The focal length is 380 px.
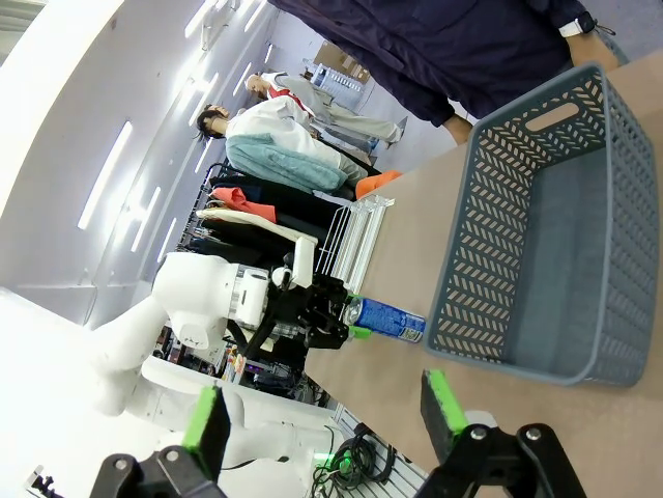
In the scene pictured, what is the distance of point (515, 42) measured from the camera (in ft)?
1.752

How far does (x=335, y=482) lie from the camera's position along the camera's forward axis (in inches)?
34.55

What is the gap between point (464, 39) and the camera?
57.0 cm

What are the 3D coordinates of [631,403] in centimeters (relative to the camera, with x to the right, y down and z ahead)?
(30.9, 14.4, 27.1)

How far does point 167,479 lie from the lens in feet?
0.260

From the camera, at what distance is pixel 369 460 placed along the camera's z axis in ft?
2.751

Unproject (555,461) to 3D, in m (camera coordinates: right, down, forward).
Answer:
(0.059, 0.051, 0.075)

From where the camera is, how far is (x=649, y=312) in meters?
0.265

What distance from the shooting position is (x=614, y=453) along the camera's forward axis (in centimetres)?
26.3

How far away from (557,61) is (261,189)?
136.8 cm

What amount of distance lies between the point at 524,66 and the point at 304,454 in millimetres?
1085

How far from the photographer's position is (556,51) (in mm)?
527

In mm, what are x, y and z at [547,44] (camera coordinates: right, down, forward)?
(400, -391, 520)

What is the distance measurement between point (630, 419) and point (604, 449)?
0.142ft

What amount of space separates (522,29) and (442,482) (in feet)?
2.325

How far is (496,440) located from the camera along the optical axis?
3.64 inches
